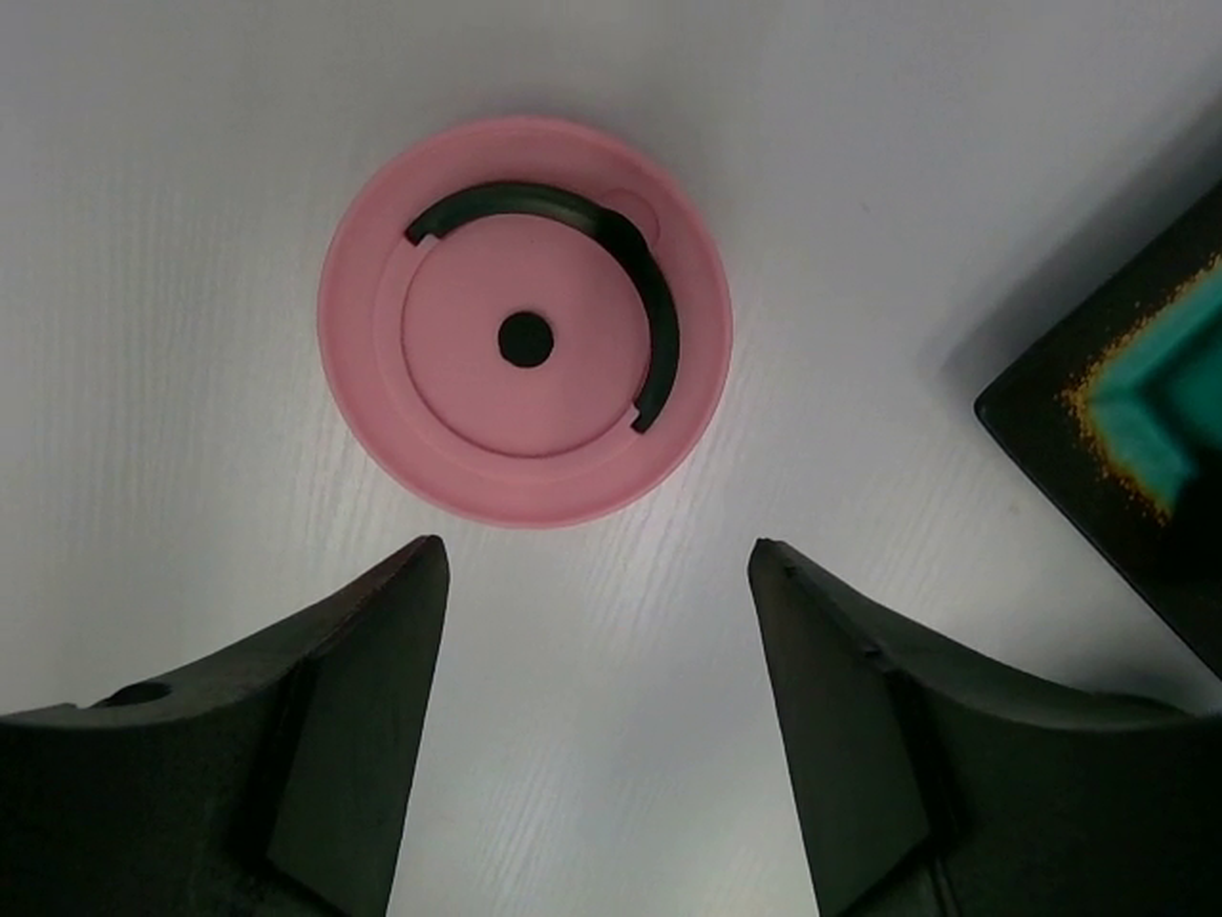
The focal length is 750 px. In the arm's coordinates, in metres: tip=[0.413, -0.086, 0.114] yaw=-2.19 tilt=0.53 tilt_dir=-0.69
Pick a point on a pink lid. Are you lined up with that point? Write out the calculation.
Pink lid: pixel (524, 297)
Going straight down, the gripper lands at: (596, 436)
Offset right in the picture ≈ -0.022 m
Offset up in the picture ≈ 0.042 m
Picture right, in the arm's axes = (cos(yaw), sin(yaw)) = (cos(-2.19), sin(-2.19)) = (-0.580, -0.814)
Picture up, in the arm's axes = (-sin(yaw), cos(yaw)) = (0.814, -0.580)
Move = offset right * picture right + offset up * picture up = -0.022 * (-0.580, -0.814) + 0.042 * (0.814, -0.580) = (0.047, -0.006) m
Target = tip + move = (0.413, -0.086) + (0.047, -0.006) = (0.460, -0.092) m
Distance to move = sqrt(0.047^2 + (-0.006)^2) = 0.047 m
Lined up (within 0.02 m)? 0.047 >= 0.02, so no
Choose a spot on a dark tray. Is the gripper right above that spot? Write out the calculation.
Dark tray: pixel (1104, 411)
Going straight down, the gripper lands at: (596, 436)
Offset right in the picture ≈ 0.163 m
Offset up in the picture ≈ 0.008 m
Picture right, in the arm's axes = (cos(yaw), sin(yaw)) = (cos(-2.19), sin(-2.19)) = (-0.580, -0.814)
Picture up, in the arm's axes = (-sin(yaw), cos(yaw)) = (0.814, -0.580)
Move = offset right * picture right + offset up * picture up = 0.163 * (-0.580, -0.814) + 0.008 * (0.814, -0.580) = (-0.088, -0.137) m
Target = tip + move = (0.413, -0.086) + (-0.088, -0.137) = (0.325, -0.223) m
Distance to move = sqrt((-0.088)^2 + (-0.137)^2) = 0.163 m
Lined up (within 0.02 m)? 0.163 >= 0.02, so no
